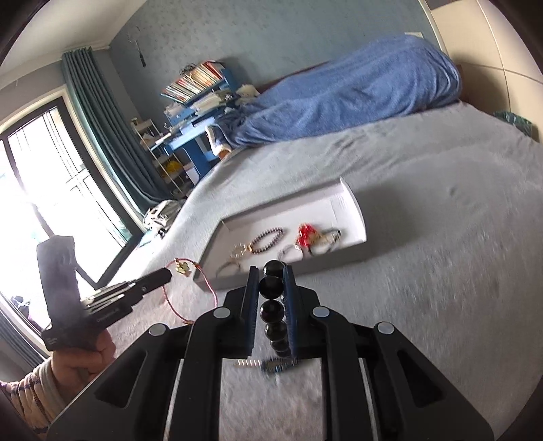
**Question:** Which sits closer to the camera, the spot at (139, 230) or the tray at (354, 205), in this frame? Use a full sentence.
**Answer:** When the spot at (139, 230) and the tray at (354, 205) are compared by distance to the camera, the closer is the tray at (354, 205).

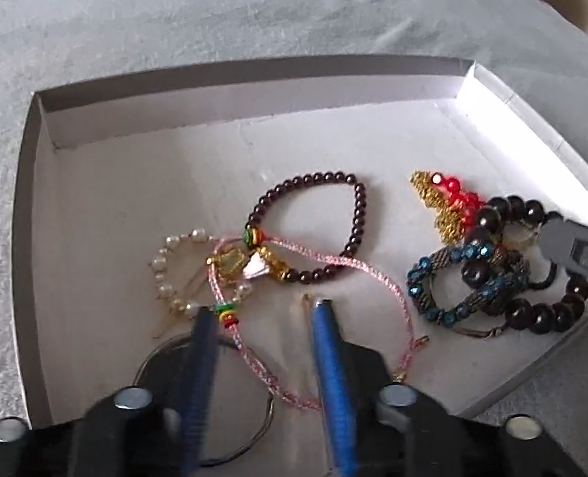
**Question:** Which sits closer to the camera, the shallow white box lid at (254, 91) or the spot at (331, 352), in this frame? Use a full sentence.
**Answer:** When the shallow white box lid at (254, 91) and the spot at (331, 352) are compared by distance to the camera, the closer is the spot at (331, 352).

